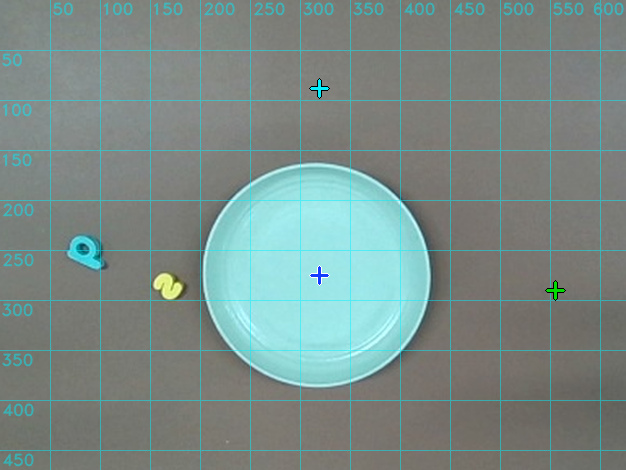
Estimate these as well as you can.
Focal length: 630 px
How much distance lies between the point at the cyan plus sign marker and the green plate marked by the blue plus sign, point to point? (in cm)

~16.2 cm.

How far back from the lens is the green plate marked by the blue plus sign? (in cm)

~56.9 cm.

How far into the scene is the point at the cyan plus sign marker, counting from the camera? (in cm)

~55.8 cm.

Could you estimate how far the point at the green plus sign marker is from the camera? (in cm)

~55.5 cm.

